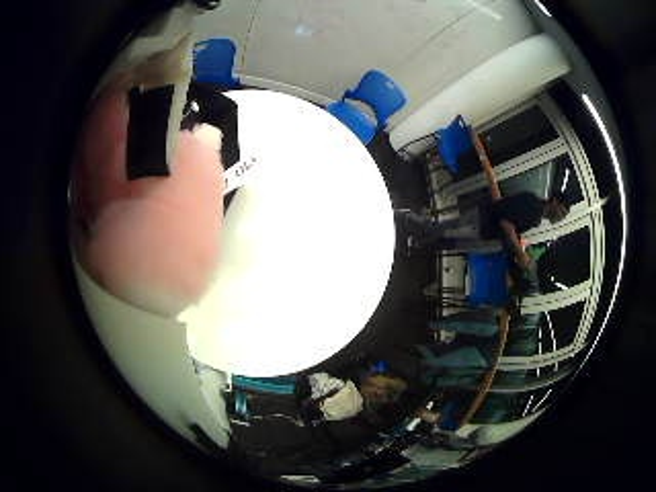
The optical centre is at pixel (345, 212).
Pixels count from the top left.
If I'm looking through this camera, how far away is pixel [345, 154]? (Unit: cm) 65.2 centimeters.
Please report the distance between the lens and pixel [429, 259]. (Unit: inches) 77.1 inches.
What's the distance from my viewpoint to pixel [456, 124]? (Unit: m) 1.183 meters.
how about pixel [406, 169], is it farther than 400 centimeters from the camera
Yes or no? No.
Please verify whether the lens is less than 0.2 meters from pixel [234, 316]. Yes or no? No.
